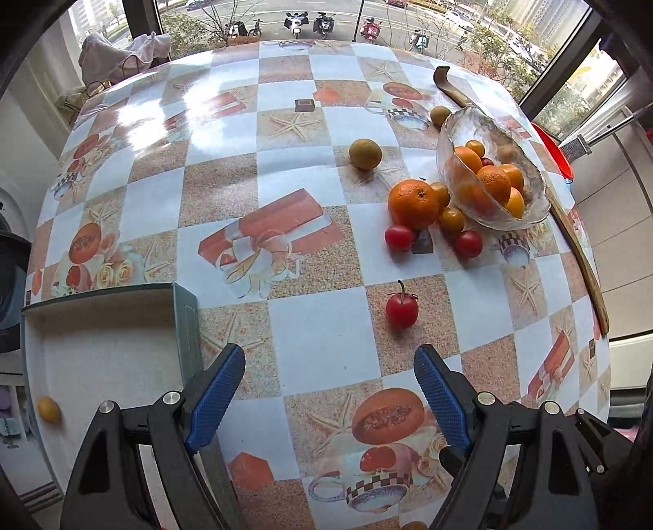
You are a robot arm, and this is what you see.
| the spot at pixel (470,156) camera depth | 7.0 inches |
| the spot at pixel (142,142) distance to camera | 7.3 inches |
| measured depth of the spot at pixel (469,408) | 2.6 inches |
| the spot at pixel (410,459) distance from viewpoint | 5.6 inches |
